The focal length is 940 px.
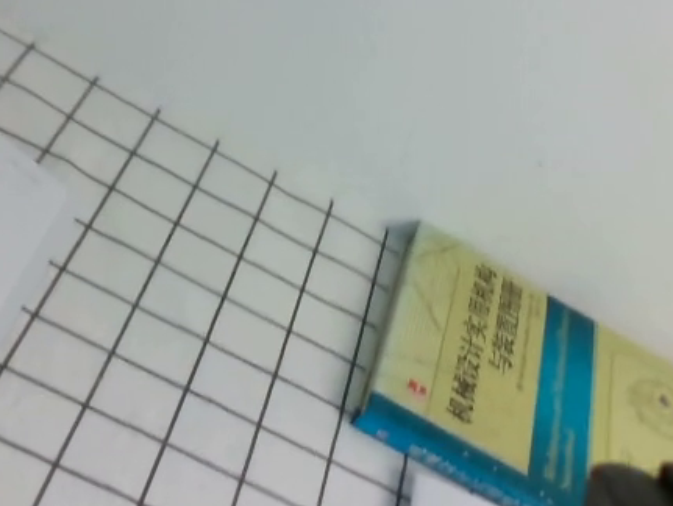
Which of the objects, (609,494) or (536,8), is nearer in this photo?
(609,494)

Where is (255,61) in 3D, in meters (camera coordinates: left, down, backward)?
(0.052, -0.122, -0.608)

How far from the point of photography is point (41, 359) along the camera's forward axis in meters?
0.496

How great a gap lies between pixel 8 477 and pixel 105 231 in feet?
0.553

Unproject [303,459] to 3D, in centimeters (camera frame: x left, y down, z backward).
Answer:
(1.9, 11.9, -54.2)

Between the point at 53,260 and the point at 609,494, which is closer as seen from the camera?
the point at 609,494

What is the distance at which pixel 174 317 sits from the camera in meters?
0.555

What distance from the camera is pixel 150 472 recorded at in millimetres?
491

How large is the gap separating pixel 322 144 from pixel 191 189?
96 mm

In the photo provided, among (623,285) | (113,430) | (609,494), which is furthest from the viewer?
(623,285)

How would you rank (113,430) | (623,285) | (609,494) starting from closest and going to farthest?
1. (609,494)
2. (113,430)
3. (623,285)

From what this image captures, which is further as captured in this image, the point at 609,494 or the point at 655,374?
the point at 655,374

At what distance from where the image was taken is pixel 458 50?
1.886ft

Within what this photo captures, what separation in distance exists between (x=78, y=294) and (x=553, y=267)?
1.121 ft

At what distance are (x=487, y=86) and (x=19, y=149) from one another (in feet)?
0.941

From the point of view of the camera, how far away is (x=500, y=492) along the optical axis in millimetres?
575

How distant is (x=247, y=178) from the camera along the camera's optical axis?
0.652 meters

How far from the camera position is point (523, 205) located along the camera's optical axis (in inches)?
25.81

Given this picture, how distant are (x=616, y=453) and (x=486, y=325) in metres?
0.117

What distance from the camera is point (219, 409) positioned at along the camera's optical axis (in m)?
0.533

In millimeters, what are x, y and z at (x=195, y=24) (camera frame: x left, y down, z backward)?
(88, -144, -597)

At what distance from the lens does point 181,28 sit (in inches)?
23.64

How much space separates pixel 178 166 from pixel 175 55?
2.82 inches
